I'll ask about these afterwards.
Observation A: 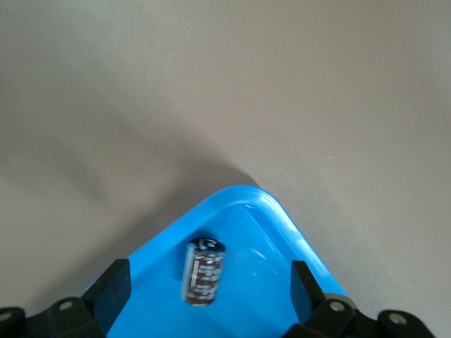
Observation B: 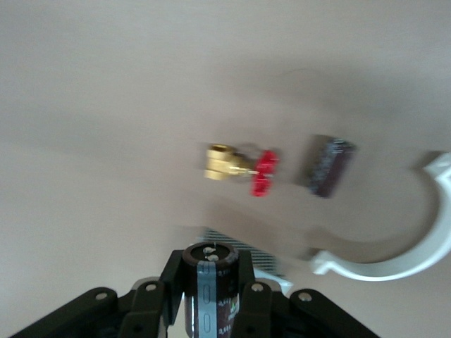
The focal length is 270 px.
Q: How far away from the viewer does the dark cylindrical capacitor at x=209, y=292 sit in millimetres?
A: ~132 millimetres
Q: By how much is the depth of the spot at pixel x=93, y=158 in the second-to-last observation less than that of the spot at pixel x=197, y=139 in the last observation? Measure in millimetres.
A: 99 millimetres
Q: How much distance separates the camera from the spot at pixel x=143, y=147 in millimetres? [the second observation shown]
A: ~321 millimetres
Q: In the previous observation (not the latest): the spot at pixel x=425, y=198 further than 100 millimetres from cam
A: yep
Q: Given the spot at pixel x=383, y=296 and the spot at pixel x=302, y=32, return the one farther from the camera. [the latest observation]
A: the spot at pixel x=383, y=296
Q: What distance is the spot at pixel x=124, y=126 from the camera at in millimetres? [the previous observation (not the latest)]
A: ~209 millimetres
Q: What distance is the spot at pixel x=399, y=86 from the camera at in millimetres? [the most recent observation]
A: ~267 millimetres
